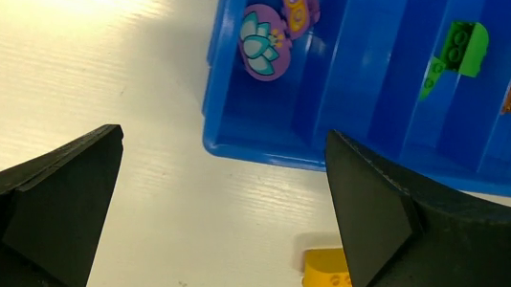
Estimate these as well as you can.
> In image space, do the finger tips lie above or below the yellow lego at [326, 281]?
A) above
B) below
A
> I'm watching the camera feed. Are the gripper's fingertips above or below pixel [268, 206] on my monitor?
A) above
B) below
A
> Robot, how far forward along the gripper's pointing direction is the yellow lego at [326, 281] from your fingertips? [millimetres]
10 millimeters
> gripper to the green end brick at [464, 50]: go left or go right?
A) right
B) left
A
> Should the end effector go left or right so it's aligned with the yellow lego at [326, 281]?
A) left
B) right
B
